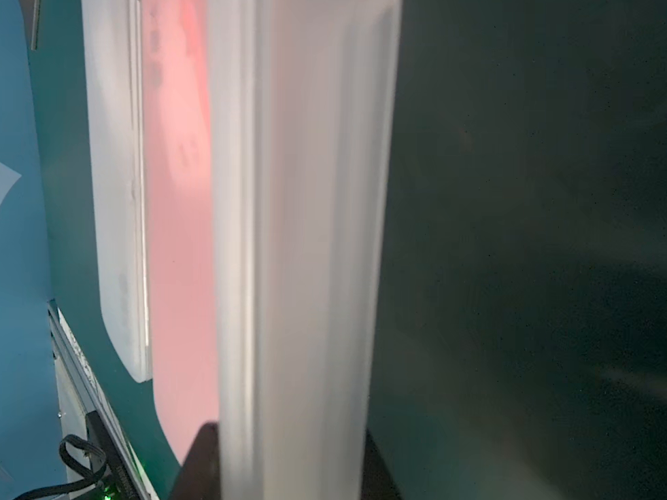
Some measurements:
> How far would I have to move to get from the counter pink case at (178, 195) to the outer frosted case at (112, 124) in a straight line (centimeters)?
7.1 cm.
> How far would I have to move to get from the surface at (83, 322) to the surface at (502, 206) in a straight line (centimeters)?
41.3 cm.
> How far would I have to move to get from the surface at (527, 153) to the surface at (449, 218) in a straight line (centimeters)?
2.0 cm.
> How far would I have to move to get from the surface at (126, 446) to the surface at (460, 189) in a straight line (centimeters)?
35.3 cm.
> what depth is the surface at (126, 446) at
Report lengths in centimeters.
35.4 cm.
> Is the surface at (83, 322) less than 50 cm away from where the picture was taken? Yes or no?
Yes.
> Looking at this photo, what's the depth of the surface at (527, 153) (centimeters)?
8.6 cm.
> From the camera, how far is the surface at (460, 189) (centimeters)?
9.7 cm.
